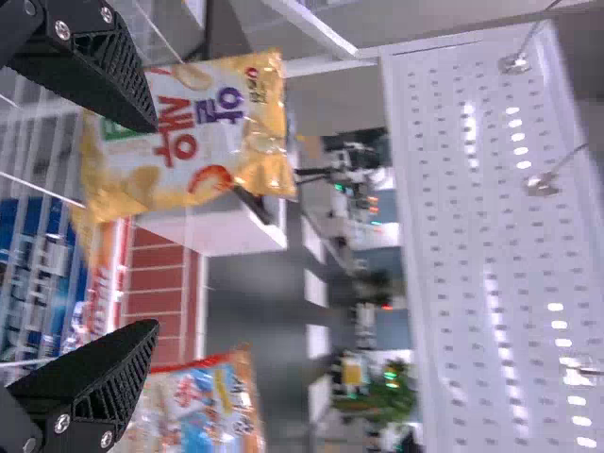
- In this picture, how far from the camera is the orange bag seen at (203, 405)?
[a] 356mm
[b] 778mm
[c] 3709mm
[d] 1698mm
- a
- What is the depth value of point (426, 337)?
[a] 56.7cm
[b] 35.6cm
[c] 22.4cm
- b
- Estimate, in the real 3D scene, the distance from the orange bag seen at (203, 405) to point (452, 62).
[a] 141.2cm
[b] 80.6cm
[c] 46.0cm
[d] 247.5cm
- c
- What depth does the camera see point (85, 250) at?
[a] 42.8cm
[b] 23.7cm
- a
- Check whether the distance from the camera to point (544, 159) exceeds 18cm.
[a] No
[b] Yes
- b
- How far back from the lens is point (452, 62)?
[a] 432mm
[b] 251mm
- a
